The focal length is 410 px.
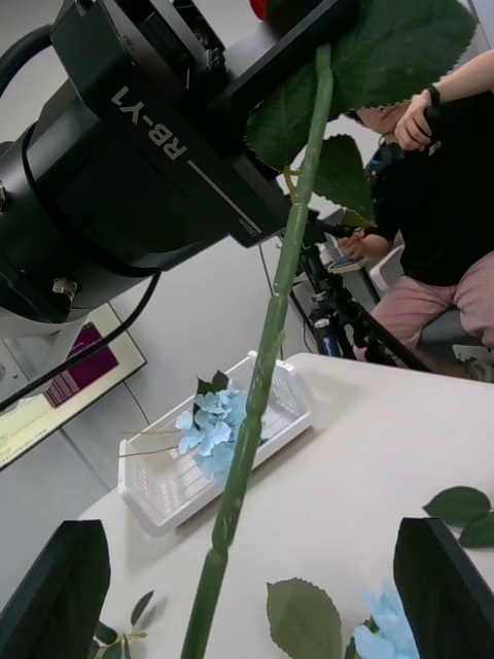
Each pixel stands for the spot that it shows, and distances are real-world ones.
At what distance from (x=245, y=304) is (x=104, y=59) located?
2.455 m

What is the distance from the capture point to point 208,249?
8.159ft

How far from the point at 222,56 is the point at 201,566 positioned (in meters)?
0.619

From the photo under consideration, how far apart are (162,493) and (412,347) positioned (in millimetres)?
1136

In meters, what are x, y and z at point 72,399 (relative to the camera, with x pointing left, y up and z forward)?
(0.854, -0.344, 2.035)

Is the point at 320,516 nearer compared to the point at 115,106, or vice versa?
the point at 115,106

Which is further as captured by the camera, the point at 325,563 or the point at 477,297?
the point at 477,297

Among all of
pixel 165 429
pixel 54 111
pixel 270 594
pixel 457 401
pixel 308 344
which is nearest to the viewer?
pixel 54 111

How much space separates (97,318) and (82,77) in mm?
2204

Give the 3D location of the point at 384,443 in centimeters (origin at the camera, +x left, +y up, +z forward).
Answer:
(-21.3, -16.8, 60.2)

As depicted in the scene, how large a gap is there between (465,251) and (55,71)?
2026 mm

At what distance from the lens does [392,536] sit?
1.474ft

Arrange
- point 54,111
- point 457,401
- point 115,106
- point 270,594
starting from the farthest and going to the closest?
1. point 457,401
2. point 270,594
3. point 54,111
4. point 115,106

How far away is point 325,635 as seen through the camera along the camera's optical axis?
33.8cm

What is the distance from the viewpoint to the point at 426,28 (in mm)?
123

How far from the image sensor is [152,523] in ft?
2.111

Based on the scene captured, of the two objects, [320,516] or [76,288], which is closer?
[76,288]

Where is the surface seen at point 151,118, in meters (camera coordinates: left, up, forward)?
(0.031, 0.072, 0.137)

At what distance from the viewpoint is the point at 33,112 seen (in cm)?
191.9

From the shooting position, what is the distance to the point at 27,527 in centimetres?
211.0

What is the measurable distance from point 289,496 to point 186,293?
1929mm

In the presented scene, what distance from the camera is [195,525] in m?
0.680

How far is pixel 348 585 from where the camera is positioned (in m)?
0.426
